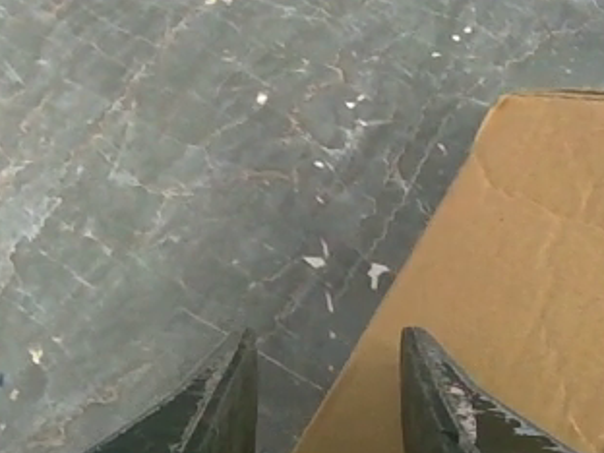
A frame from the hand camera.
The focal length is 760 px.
The surface at <262, 318> is at a depth of twenty-nine centimetres.
Depth comparison of the surface at <301, 422> and the surface at <289, 28>: the farther is the surface at <289, 28>.
The surface at <229, 450> is at a depth of ten centimetres.
The surface at <355, 250> and the surface at <229, 450> sit about twenty centimetres from each other.
The surface at <262, 318> and the surface at <301, 422> are four centimetres apart.
The surface at <68, 320> lies at roughly twenty-nine centimetres from the camera.
The image puts the surface at <355, 250> at a depth of thirty centimetres.
The camera is separated from the surface at <95, 134> by thirty-one centimetres.
